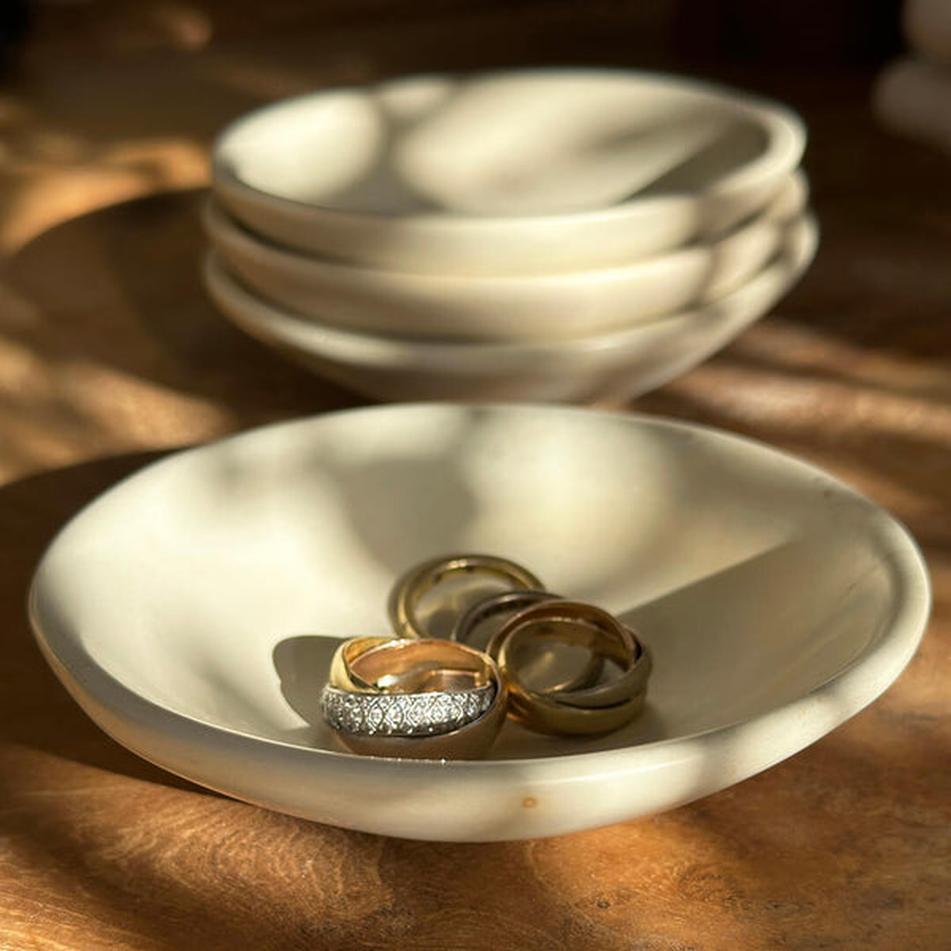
Find the depth of the spot at 760,500. Measure in cm. A rough figure will do. Don't use digits.
=> Thirty-two centimetres
Between the spot at 701,669 and the shallow ceramic dish at 538,493, how far is it, in cm? A rough figure will do. Don't use digits.
=> Four centimetres
How far away from the viewer does the shallow ceramic dish at 538,493 sit, in cm? A rough figure will do. Don't use digits.
=> Thirty-three centimetres
depth check: the silver ring at 404,710 beyond the stack of stone bowl at 509,232? Reply YES or NO.
=> NO
How much distance separates the camera from the gold band ring at 582,701, in cm? A rough figure will do. Don't use digits.
=> Twenty-nine centimetres
I want to know how far the spot at 782,260 is from the camera. Measure in cm. A rough figure will do. Don't use digits.
=> Thirty-nine centimetres
What is the range offset of the spot at 0,549 behind the spot at 701,669, in cm? A rough figure will do. Don't use digits.
=> Five centimetres
